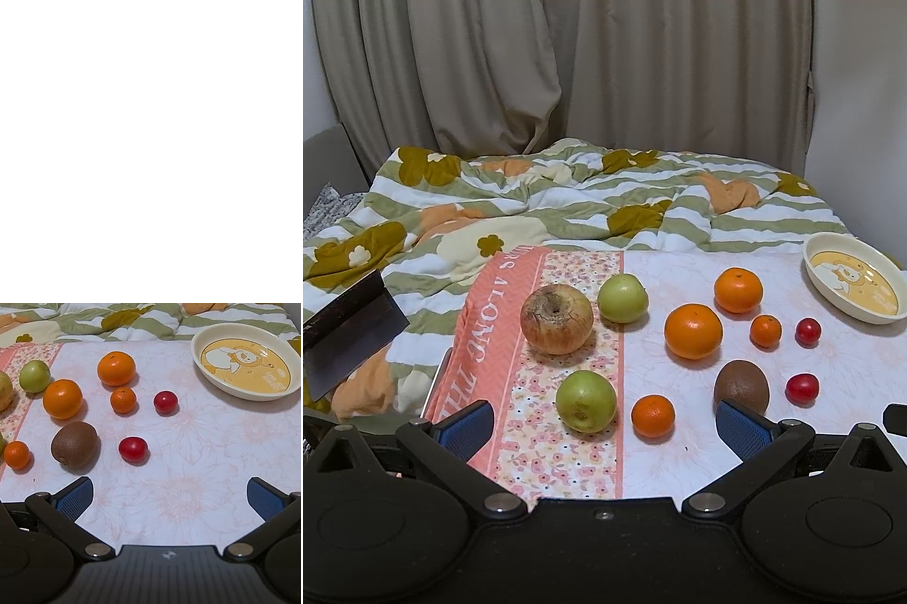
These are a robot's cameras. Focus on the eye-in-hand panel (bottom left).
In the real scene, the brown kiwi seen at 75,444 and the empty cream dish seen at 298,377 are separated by 35 cm, point to point.
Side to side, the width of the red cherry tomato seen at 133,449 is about 3 cm.
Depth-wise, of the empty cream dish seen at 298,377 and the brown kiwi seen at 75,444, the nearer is the brown kiwi.
